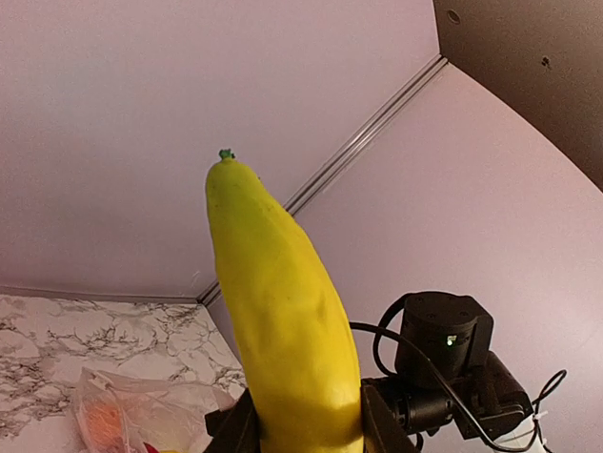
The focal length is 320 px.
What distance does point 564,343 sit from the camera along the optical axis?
49.4 centimetres

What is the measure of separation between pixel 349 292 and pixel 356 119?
410 millimetres

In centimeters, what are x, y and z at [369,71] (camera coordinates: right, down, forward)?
(14.6, -33.9, 63.6)

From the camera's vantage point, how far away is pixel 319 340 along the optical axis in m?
0.078

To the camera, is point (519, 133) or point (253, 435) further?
point (519, 133)

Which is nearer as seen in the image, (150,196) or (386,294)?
(150,196)

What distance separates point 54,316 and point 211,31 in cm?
53.1

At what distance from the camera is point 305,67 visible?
1.733 feet

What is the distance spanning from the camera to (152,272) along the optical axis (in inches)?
26.18

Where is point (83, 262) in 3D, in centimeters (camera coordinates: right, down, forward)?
(-40.9, 6.5, 50.6)

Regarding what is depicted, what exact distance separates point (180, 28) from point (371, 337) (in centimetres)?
68.4

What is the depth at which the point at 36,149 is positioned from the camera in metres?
0.321

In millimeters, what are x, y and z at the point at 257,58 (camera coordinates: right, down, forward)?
(-70, -264, 457)

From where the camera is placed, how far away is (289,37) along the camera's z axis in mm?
459

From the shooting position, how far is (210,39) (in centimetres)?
38.6

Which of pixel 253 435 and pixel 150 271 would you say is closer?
pixel 253 435

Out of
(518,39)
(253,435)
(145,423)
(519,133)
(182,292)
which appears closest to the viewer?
(253,435)

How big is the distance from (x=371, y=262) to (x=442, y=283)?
0.168 meters

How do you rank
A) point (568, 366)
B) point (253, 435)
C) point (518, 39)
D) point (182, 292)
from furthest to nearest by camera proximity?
point (518, 39) > point (182, 292) > point (568, 366) > point (253, 435)

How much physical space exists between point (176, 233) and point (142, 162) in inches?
8.04

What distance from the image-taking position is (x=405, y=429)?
20.7cm

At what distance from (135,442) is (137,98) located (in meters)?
0.514

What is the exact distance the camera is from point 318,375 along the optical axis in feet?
0.245
